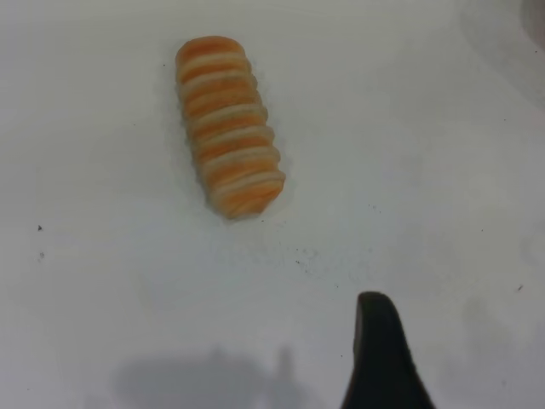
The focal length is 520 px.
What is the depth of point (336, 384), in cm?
33.7
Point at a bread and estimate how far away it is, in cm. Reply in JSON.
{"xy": [227, 127], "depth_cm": 34.1}
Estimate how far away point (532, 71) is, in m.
0.45
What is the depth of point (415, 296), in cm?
36.6
